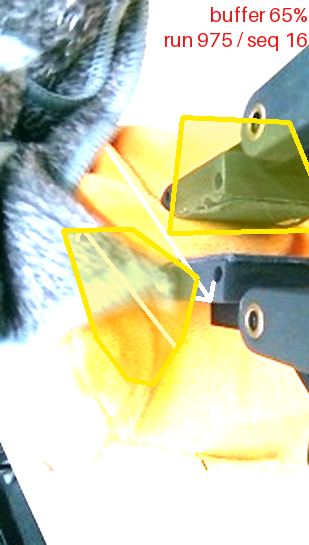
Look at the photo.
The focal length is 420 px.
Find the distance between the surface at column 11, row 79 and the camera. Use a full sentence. The distance from the camera to the surface at column 11, row 79 is 115 mm.
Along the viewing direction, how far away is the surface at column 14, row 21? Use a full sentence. The depth of the surface at column 14, row 21 is 118 mm.
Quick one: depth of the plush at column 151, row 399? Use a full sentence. The plush at column 151, row 399 sits 115 mm from the camera.
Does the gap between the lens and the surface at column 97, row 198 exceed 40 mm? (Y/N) Y.
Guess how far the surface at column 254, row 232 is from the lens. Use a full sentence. The surface at column 254, row 232 is at a depth of 96 mm.
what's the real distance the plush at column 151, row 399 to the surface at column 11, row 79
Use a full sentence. The plush at column 151, row 399 and the surface at column 11, row 79 are 96 mm apart.
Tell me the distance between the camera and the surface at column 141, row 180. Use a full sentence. From the lens, the surface at column 141, row 180 is about 114 mm away.
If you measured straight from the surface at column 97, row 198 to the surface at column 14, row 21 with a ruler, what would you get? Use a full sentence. Measured in 3D, the distance from the surface at column 97, row 198 to the surface at column 14, row 21 is 60 mm.
